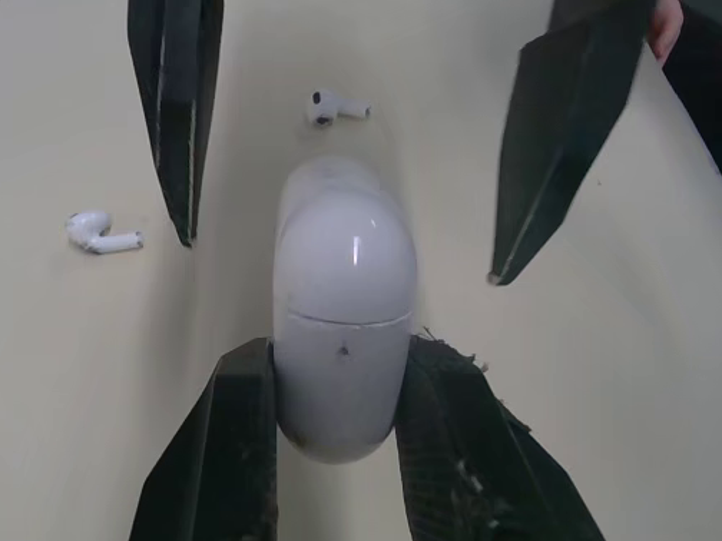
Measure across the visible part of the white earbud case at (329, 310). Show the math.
True span ≈ 2.0 cm
Edges: (272, 310), (413, 310)
Span in pixels = 413 − 272 = 141 px
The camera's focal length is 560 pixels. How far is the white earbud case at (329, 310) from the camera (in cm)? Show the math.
Depth = focal length × true span ÷ span in pixels = 560 × 2.0 ÷ 141 = 7.9 cm
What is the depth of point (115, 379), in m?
0.190
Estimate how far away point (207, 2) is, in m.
0.099
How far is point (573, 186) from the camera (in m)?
0.101
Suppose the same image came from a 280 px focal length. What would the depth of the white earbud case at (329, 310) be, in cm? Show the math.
Depth = focal length × true span ÷ span in pixels = 280 × 2.0 ÷ 141 = 4.0 cm
